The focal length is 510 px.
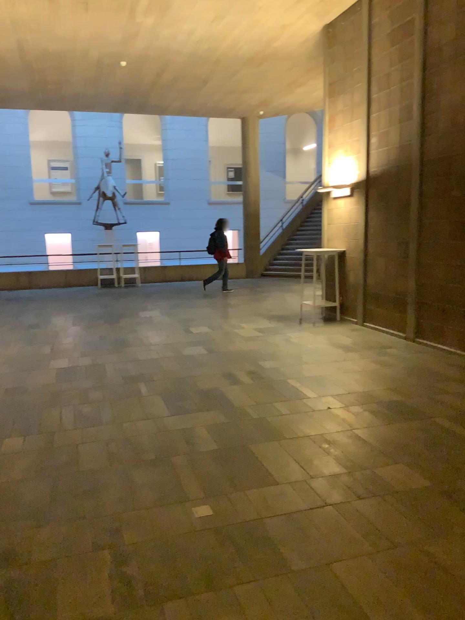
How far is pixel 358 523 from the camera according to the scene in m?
2.66

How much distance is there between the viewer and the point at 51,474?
3.25 m

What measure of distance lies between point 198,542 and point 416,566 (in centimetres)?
102

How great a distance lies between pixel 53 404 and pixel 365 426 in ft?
8.68

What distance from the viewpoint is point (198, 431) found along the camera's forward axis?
3912mm

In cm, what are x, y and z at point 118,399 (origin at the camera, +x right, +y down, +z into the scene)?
(-101, 87, 462)

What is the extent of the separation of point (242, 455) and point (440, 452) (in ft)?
4.35

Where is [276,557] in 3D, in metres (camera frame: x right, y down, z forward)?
(0.21, 1.19, 2.40)

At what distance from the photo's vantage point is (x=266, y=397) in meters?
4.66

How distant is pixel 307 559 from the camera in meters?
2.38

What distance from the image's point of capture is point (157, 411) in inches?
171

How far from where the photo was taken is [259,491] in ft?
9.85

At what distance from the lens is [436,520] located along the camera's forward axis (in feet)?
8.71

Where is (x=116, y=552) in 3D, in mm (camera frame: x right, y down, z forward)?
(-554, 1198, 2469)

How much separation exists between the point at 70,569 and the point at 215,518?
0.76 metres

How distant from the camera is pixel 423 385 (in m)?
4.82
